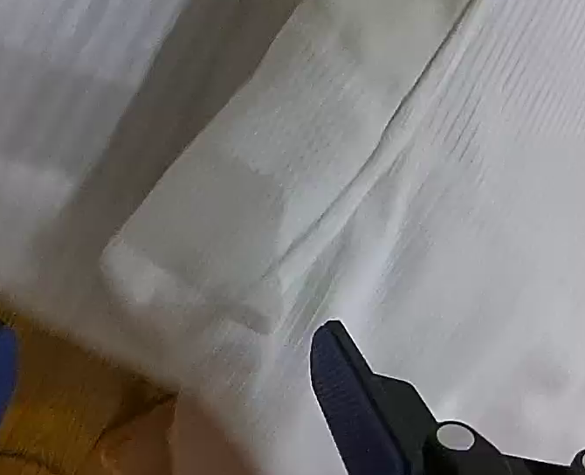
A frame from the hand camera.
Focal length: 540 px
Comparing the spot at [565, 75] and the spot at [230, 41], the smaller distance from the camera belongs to the spot at [230, 41].
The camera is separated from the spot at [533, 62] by 218 millimeters.
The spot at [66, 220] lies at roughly 186 millimeters from the camera.
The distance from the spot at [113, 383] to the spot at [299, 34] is 860 millimeters.
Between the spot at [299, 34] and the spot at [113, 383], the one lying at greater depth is the spot at [113, 383].
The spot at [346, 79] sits 151 millimeters from the camera.
